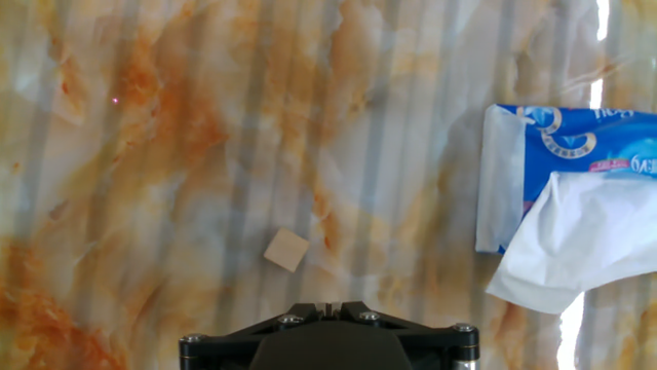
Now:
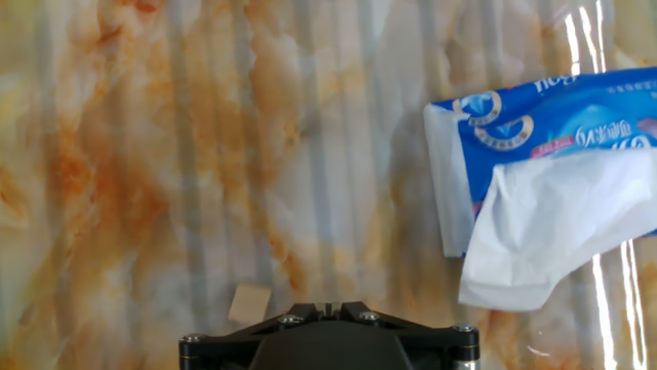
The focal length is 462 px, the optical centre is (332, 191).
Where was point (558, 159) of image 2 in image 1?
[609, 180]
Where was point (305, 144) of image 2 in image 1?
[368, 113]
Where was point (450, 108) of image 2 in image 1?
[514, 112]
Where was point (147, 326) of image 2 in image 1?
[177, 249]
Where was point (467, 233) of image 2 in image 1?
[511, 230]
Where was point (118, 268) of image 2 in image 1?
[163, 186]
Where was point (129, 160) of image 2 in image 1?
[199, 85]
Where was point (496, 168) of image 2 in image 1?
[553, 173]
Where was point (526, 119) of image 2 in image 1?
[589, 136]
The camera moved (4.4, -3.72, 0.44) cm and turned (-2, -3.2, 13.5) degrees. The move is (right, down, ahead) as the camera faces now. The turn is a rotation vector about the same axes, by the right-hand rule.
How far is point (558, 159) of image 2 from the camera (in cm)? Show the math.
Match in image 1: (609, 180)
Lens distortion: small
Without the rotation = (609, 180) rotated by (2, 3.2, -13.5) degrees = (634, 93)
Shift in x = 634 - 558 = 76 px
Pixels from centre = 634 - 332 = 302 px
Depth = (focal length * move right - pixels from centre * move ahead) / shift = (462 * 4.4 - 302 * 0.44) / 76 = (2032.8 - 132.88) / 76 = 1899.92 / 76 = 25.0 cm
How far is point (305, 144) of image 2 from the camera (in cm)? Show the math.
Match in image 1: (368, 113)
Lens distortion: small
Without the rotation = (368, 113) rotated by (2, 3.2, -13.5) degrees = (373, 87)
Shift in x = 373 - 305 = 68 px
Pixels from centre = 373 - 332 = 41 px
Depth = (focal length * move right - pixels from centre * move ahead) / shift = (462 * 4.4 - 41 * 0.44) / 68 = (2032.8 - 18.04) / 68 = 2014.76 / 68 = 29.6 cm
